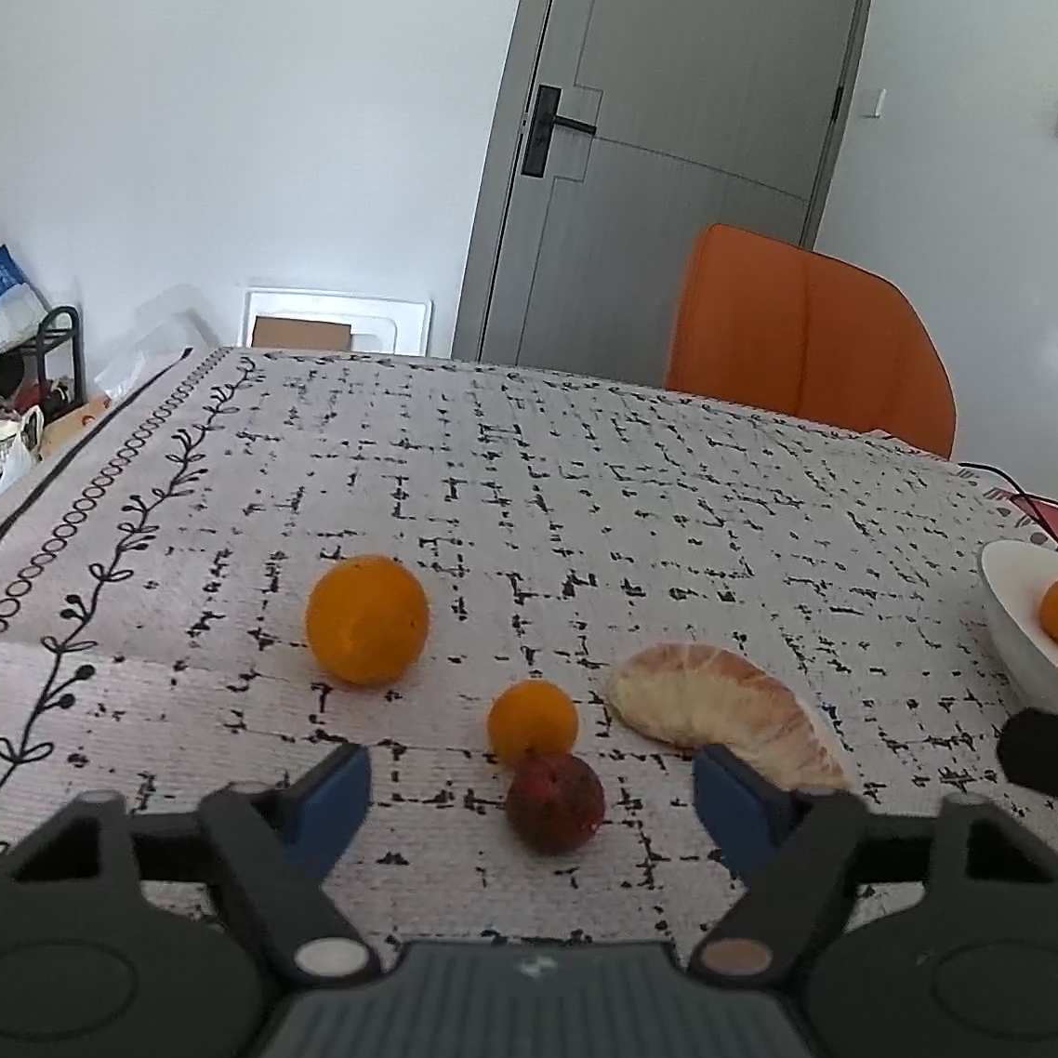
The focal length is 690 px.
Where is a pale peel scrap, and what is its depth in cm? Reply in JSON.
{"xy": [684, 694], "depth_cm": 21.4}
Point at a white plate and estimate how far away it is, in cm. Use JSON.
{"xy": [1020, 572], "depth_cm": 32.8}
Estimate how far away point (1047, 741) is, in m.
0.136
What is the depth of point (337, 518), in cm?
27.6
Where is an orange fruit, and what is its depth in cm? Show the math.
Pixel: (364, 610)
Edge pixels: (323, 668), (409, 572)
Apparent size = sqrt((409 - 323)^2 + (668 - 572)^2) = 129 px
Actual size: about 3.8 cm
Depth = focal length * actual size / apparent size = 690 * 3.8 / 129 = 20.3 cm
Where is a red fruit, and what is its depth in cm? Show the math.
Pixel: (555, 799)
Edge pixels: (505, 804), (603, 804)
Apparent size = 603 - 505 = 98 px
Actual size: about 2.4 cm
Depth = focal length * actual size / apparent size = 690 * 2.4 / 98 = 16.9 cm
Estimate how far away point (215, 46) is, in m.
1.104
